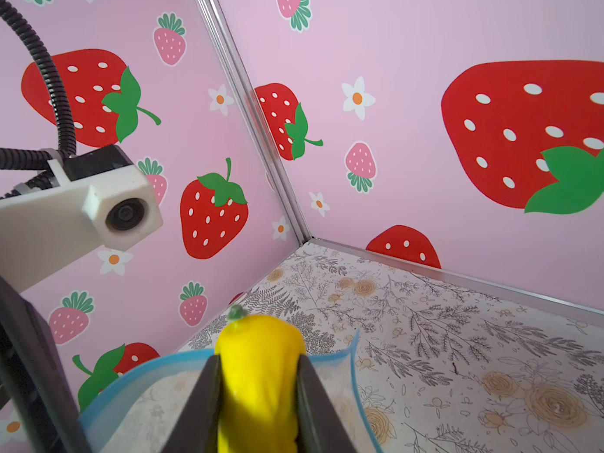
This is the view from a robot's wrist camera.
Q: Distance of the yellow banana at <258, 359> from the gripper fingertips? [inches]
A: 0.6 inches
